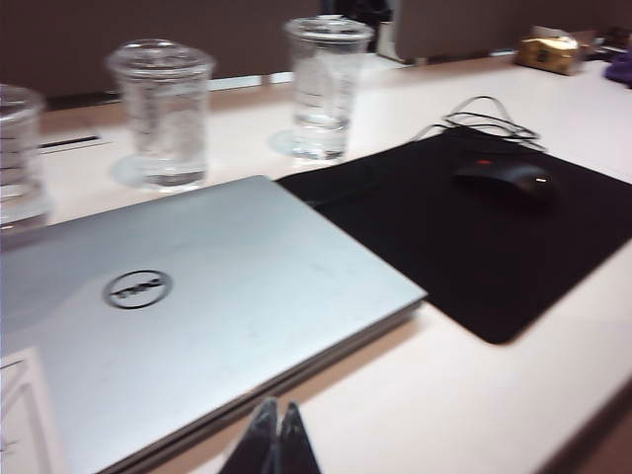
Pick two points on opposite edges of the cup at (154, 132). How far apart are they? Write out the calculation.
Actual size ≈ 14.5 cm
Edges: (150, 187), (162, 39)
Size in pixels = √((162 - 150)² + (187 - 39)²) = 148 px
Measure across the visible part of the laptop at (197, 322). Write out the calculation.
Actual size ≈ 23.6 cm
Edges: (30, 364), (398, 272)
Size in pixels = √((398 - 30)² + (364 - 272)²) = 379 px
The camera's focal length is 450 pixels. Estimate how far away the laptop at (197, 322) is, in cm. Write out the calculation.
Depth = focal length × actual size / size in pixels = 450 × 23.6 / 379 = 28.0 cm
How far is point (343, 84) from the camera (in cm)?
48.8
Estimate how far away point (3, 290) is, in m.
0.292
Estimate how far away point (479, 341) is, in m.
0.309
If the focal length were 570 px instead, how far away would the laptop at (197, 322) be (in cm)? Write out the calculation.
Depth = focal length × actual size / size in pixels = 570 × 23.6 / 379 = 35.5 cm
